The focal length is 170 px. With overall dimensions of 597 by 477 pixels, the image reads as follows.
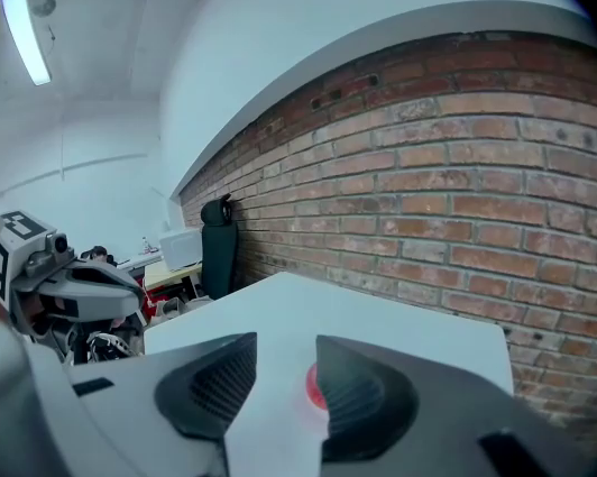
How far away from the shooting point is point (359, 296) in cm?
50.4

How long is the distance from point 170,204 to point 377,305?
8.408 ft

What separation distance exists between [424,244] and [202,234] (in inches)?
48.15

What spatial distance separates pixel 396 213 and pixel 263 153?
59.5 cm

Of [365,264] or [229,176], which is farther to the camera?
[229,176]

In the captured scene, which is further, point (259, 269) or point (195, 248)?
point (195, 248)

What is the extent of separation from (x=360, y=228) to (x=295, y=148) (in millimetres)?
368

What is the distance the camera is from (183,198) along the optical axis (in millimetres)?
1862

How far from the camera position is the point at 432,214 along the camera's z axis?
353mm

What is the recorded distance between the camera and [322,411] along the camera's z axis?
0.186 metres

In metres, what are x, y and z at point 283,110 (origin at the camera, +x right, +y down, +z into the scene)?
(-0.052, -0.497, 0.579)

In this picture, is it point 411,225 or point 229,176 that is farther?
point 229,176

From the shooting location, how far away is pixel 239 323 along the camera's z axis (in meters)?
0.422

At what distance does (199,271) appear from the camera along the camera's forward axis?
3.467 ft

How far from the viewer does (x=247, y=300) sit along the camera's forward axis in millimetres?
544

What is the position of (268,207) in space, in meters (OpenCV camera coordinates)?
(-0.134, -0.144, 0.760)

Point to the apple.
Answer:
[314, 390]

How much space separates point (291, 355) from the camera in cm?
31.0
